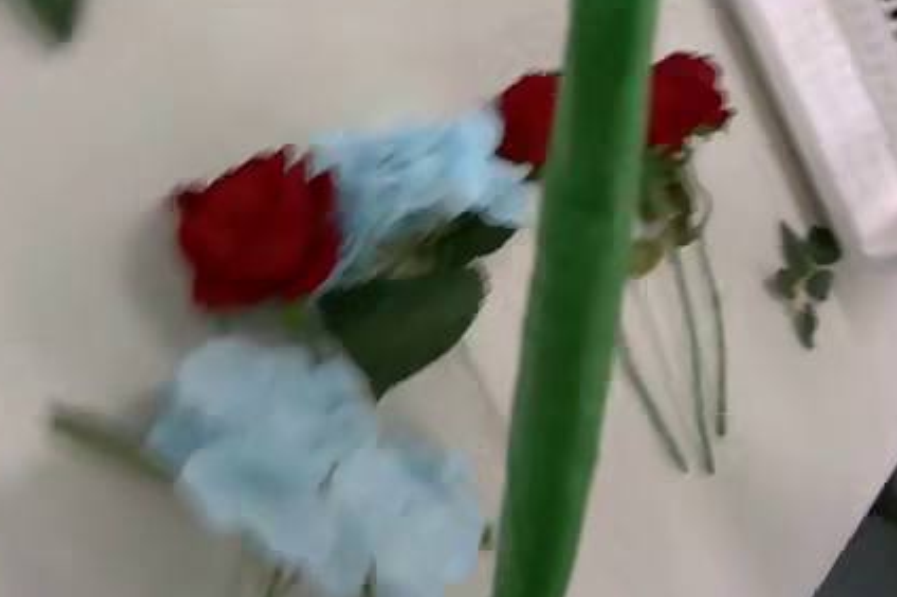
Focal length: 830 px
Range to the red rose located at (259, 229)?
0.394 meters.
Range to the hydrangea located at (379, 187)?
0.423 meters.
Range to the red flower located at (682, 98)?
0.629 meters.
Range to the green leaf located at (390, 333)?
0.417 meters.
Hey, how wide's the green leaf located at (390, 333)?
0.048 meters.
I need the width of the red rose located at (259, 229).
0.078 meters.
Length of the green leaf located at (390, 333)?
0.083 meters.
